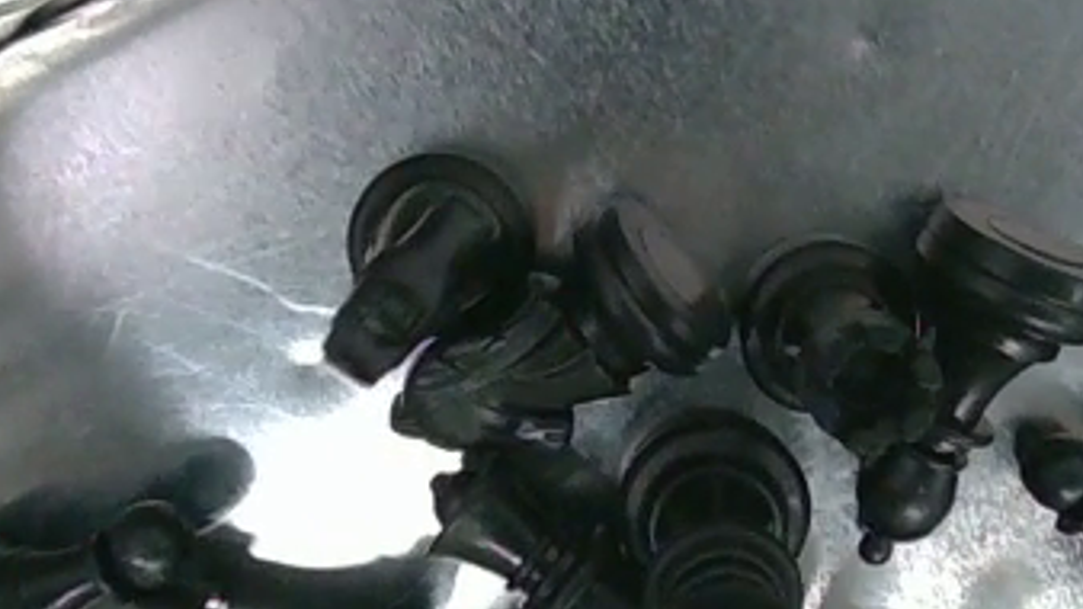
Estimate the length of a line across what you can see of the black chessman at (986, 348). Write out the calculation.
Actual size ≈ 3.2 cm
Opposite edges: (903, 538), (1037, 233)
Size in the image = sqrt((1037 - 903)^2 + (538 - 233)^2) = 333 px
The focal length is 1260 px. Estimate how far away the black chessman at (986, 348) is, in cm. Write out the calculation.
Distance from the camera = focal length * actual size / size in the image = 1260 * 3.2 / 333 = 12.1 cm
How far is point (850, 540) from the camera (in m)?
0.134
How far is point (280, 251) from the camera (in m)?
0.126
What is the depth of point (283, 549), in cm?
13.2
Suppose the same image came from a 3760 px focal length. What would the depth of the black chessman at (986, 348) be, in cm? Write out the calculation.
Distance from the camera = focal length * actual size / size in the image = 3760 * 3.2 / 333 = 36.1 cm
